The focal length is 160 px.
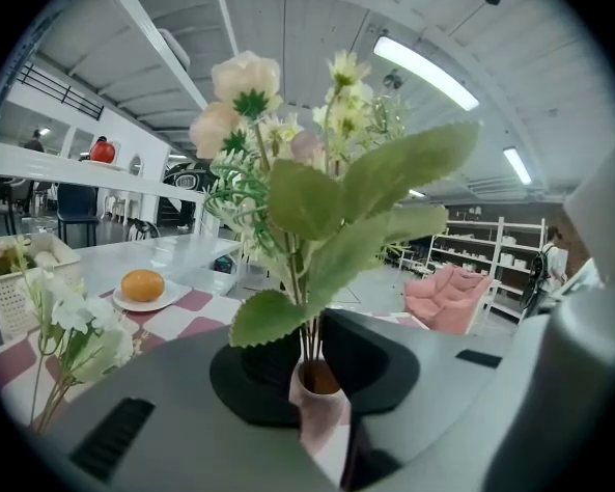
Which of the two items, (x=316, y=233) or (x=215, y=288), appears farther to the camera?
(x=215, y=288)

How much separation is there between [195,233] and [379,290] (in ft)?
10.11

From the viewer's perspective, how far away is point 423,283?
1453mm

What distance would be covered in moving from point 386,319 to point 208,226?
1.99 m

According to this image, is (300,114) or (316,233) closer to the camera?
(316,233)

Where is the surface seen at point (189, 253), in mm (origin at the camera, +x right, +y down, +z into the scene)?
(-831, 65, 956)

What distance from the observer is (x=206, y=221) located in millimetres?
1699

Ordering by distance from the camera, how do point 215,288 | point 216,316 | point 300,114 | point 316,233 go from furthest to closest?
point 300,114 → point 215,288 → point 216,316 → point 316,233

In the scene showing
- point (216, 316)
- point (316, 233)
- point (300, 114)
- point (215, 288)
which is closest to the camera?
point (316, 233)

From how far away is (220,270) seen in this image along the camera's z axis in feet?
6.37

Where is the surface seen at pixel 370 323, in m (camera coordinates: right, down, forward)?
(0.035, 0.043, 0.079)

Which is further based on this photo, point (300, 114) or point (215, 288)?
point (300, 114)

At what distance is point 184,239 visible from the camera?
1293 mm

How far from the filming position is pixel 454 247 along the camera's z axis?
3334mm

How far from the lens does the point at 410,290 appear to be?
4.674 ft

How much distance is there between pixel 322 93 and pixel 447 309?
297.2cm

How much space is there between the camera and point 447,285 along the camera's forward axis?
1354mm

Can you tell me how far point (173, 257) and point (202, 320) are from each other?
32.06 inches

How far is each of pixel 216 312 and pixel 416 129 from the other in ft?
10.85

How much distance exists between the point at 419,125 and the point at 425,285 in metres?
2.45

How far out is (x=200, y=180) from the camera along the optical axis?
3.021 ft

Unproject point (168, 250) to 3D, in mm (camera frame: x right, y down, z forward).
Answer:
(-952, 45, 872)

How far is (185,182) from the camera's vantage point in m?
0.87
